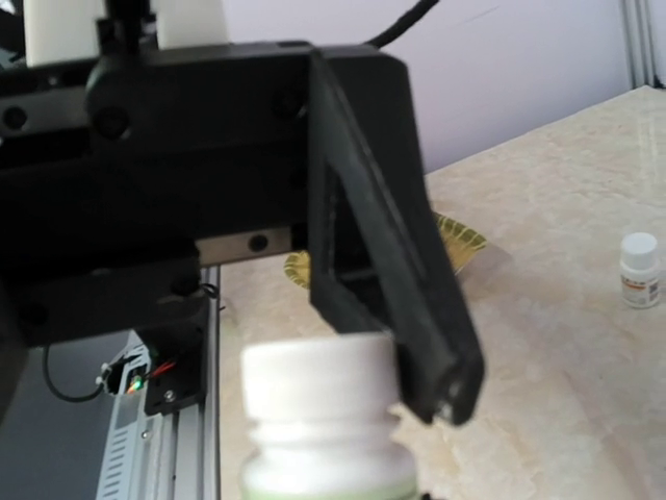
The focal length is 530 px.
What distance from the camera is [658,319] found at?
0.392 m

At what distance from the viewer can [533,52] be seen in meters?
0.738

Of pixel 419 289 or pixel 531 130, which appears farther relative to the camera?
pixel 531 130

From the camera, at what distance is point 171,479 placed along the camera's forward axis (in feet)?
1.462

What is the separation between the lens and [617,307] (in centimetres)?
42.0

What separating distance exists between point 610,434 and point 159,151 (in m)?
0.353

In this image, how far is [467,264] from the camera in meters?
0.547

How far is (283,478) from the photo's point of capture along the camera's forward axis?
71 mm

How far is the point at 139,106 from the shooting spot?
10.7cm

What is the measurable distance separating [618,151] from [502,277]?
0.874 ft

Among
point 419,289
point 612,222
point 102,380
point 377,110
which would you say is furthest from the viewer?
point 102,380

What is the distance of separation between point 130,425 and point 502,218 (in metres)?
0.469

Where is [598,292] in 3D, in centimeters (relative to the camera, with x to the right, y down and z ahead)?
(24.2, 3.7, 44.3)

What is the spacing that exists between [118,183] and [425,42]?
66.9 centimetres

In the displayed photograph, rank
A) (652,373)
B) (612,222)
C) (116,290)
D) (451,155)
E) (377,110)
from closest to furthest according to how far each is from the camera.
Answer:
(377,110)
(116,290)
(652,373)
(612,222)
(451,155)

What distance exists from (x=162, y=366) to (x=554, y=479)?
418 mm

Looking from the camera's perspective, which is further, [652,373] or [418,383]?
[652,373]

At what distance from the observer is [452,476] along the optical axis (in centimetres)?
35.6

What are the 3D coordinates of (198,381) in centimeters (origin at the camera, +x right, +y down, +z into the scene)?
(-13.4, 13.6, 53.3)

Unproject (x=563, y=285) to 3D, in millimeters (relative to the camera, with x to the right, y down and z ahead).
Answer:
(219, 33, 468)

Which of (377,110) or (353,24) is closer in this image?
(377,110)

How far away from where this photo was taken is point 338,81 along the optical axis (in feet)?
0.343

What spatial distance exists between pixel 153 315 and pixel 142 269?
0.049 ft
